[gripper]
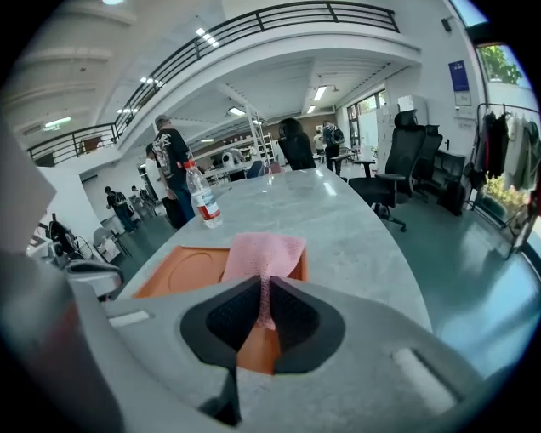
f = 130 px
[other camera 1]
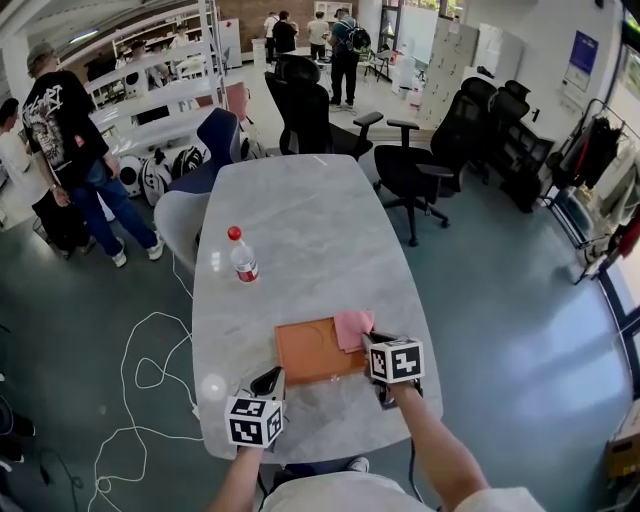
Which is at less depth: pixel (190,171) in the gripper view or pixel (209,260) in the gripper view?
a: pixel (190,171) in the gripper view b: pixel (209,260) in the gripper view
b
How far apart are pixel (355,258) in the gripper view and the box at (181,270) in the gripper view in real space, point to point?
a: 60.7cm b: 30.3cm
b
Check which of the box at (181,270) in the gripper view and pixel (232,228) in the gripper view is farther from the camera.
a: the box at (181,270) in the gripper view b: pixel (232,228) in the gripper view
b
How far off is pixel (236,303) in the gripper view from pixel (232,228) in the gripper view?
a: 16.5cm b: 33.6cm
b
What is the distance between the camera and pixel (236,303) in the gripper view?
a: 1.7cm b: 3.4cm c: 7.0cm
c
